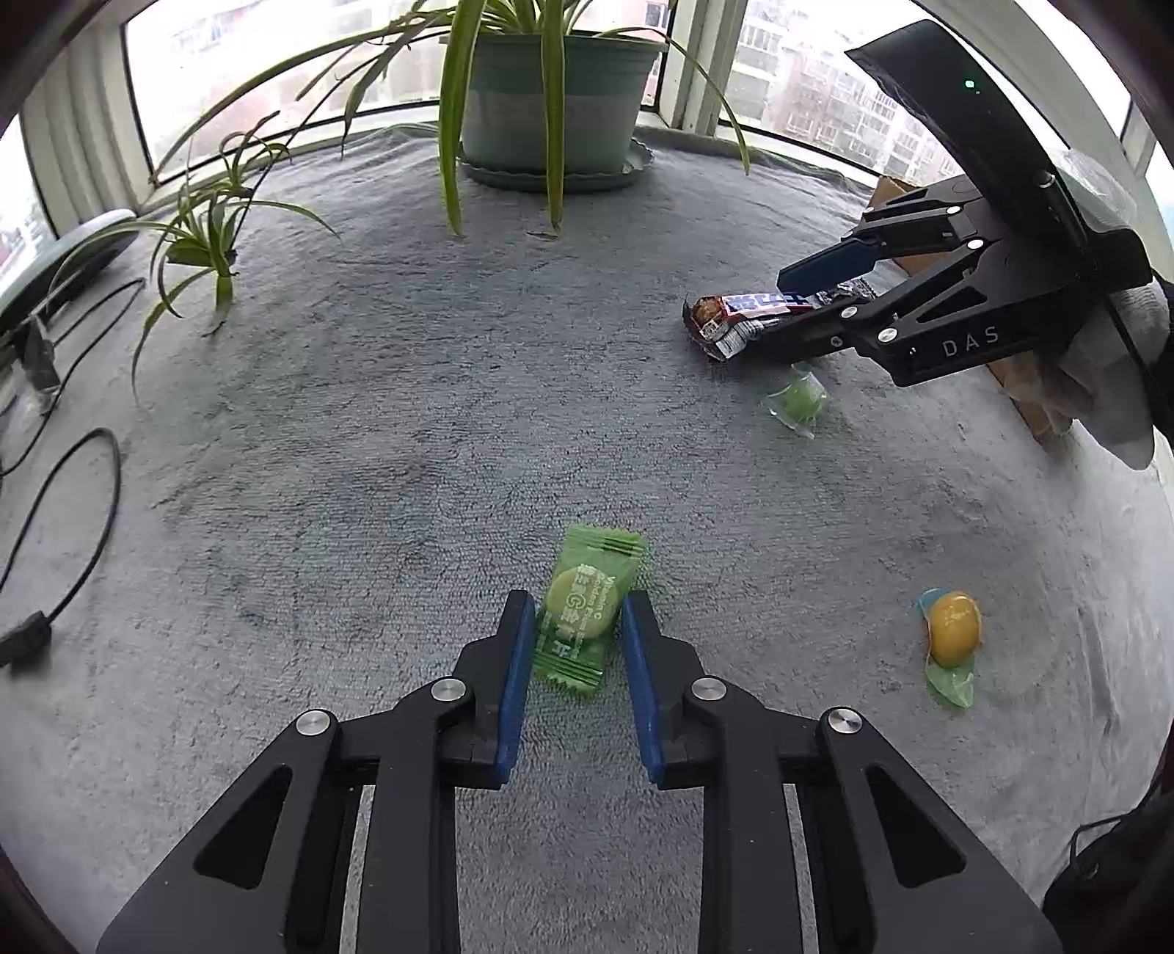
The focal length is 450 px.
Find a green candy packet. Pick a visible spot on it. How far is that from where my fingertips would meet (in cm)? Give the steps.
Where the fingertips would meet: pixel (577, 605), depth ~ 13.1 cm
Green candy packet: pixel (596, 564), depth ~ 12.8 cm
Forward = object depth - fingertip depth = 12.8 - 13.1 = -0.3 cm
Right of the fingertips ~ 0.6 cm
Down from the fingertips ~ -1.3 cm
Distance = sqrt(forward**2 + right**2 + down**2) = sqrt((-0.3)**2 + 0.6**2 + (-1.3)**2) = 1.5 cm
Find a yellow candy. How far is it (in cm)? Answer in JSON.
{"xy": [955, 624], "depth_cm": 11.7}
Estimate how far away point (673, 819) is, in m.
0.099
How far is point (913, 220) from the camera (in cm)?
13.2
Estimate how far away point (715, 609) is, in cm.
13.2
